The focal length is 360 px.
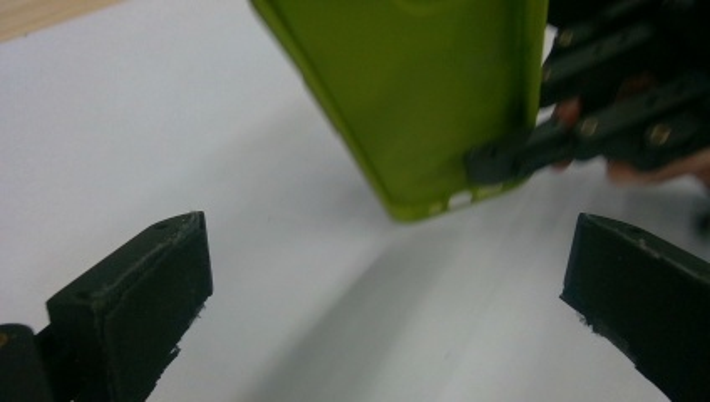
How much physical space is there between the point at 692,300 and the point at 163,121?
0.899 ft

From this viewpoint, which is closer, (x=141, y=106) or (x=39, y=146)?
(x=39, y=146)

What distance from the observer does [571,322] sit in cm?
21.9

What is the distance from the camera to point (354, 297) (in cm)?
20.3

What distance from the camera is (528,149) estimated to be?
14.2 centimetres

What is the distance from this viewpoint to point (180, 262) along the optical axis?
75 millimetres

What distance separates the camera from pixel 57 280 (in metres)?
0.180

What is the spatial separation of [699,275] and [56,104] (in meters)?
0.322

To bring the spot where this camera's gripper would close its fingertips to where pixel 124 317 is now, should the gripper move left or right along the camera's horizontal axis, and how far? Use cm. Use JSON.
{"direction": "left", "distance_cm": 4.7}

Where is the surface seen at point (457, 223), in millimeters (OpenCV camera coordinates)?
(69, 15, 244)

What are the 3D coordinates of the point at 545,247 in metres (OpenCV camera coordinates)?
(0.129, 0.031, 0.246)

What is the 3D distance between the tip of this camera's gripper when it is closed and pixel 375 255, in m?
0.109

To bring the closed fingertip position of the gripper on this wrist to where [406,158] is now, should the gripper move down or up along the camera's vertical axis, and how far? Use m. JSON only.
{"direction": "up", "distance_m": 0.025}

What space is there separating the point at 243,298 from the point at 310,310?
36 millimetres

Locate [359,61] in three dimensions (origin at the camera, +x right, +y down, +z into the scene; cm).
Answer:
(0.1, -4.4, 11.4)

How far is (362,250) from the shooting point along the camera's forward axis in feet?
0.721

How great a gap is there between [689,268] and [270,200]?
0.652ft

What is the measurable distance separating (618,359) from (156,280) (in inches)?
9.95

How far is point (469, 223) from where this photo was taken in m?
0.246

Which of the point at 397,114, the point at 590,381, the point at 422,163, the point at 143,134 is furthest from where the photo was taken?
the point at 143,134

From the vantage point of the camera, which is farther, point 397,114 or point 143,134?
point 143,134

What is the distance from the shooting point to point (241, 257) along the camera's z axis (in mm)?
204

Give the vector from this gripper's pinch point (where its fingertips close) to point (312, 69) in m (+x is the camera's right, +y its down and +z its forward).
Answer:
(-0.023, -0.048, -0.001)

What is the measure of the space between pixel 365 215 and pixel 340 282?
0.159 feet

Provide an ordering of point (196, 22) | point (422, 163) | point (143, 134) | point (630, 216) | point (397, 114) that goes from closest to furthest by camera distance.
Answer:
point (397, 114) → point (422, 163) → point (143, 134) → point (630, 216) → point (196, 22)

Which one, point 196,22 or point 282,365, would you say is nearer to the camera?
point 282,365

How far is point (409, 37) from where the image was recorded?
0.111m
